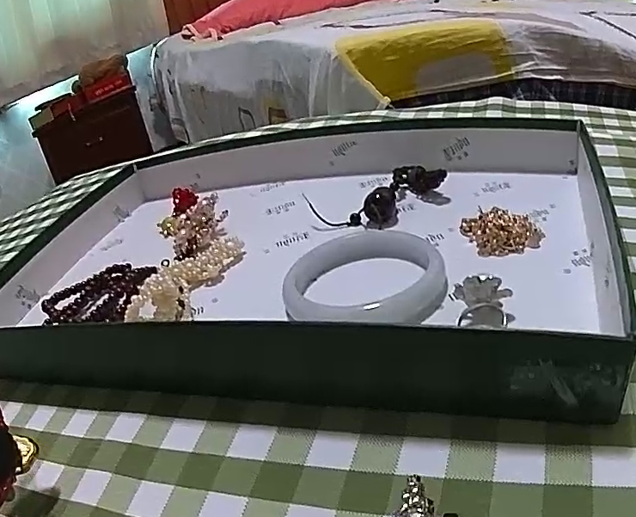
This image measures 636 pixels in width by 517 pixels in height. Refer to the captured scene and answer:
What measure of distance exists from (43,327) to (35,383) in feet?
0.18

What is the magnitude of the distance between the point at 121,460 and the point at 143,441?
0.036 ft

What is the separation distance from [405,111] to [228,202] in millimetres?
259

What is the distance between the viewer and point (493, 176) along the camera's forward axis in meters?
0.31

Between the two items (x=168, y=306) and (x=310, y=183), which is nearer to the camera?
(x=168, y=306)

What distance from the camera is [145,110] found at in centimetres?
232.1

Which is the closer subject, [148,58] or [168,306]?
[168,306]

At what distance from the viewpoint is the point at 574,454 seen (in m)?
0.13

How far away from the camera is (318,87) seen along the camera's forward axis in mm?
607

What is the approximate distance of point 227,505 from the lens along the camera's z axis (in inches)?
5.77

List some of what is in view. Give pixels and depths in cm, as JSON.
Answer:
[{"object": "tray", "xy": [292, 368], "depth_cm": 16.7}]

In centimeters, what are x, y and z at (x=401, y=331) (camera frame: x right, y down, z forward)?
(2.3, 2.0, 14.3)

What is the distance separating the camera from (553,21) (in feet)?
2.46

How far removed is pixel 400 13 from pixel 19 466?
3.058 ft

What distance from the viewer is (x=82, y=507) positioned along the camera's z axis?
6.28 inches

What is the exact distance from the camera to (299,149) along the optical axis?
1.184 feet

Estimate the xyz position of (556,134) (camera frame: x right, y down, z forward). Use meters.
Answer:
(0.138, -0.083, 0.293)

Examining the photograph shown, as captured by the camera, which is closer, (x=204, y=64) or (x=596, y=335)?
(x=596, y=335)
